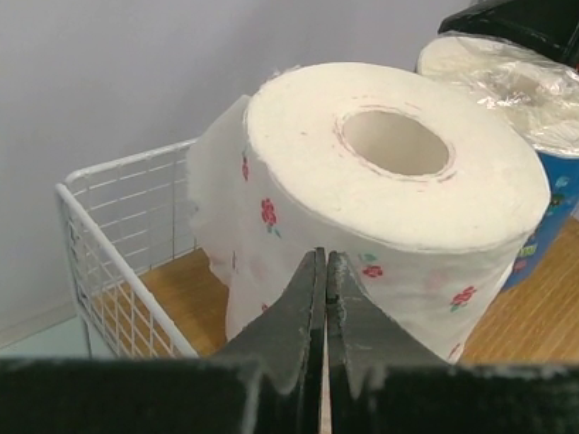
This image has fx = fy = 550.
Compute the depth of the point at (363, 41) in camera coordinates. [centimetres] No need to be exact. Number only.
76
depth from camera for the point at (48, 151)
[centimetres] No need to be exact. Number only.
58
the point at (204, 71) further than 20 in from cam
Yep.
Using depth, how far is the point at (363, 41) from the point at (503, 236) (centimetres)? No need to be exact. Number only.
65
